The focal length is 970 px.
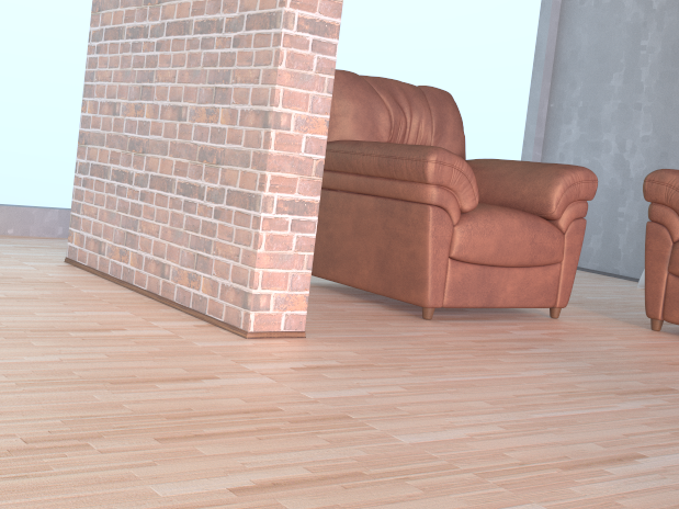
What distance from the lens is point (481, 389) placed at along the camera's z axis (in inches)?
98.8

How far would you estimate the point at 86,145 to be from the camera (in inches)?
149

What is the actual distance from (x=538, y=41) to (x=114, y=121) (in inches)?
153

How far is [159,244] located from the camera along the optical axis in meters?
3.26

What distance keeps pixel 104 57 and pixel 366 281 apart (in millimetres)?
1327

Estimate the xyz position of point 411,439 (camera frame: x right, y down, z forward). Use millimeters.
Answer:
(145, 371, 1981)

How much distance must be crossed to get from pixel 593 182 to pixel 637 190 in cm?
229

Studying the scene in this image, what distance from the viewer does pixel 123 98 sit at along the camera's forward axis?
11.6 feet

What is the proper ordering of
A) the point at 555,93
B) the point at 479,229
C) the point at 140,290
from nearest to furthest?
the point at 140,290 < the point at 479,229 < the point at 555,93

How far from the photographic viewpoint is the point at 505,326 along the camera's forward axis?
3622 mm

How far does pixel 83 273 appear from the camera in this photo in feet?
12.0

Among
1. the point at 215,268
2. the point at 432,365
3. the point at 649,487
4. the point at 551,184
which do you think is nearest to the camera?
the point at 649,487

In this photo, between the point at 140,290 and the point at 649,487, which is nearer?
the point at 649,487

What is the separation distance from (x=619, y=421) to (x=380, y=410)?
0.60 meters

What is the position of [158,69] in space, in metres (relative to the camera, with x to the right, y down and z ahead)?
(-0.63, -0.64, 3.32)

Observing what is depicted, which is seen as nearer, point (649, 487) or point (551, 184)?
point (649, 487)

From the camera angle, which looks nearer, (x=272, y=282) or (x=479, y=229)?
(x=272, y=282)

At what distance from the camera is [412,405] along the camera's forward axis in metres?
2.26

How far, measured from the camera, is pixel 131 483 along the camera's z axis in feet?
5.04

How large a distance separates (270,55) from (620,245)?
3.98 m

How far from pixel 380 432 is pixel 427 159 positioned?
158 cm

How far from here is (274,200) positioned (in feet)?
9.13

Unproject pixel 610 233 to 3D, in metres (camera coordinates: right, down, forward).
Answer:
(1.72, -0.14, 6.24)
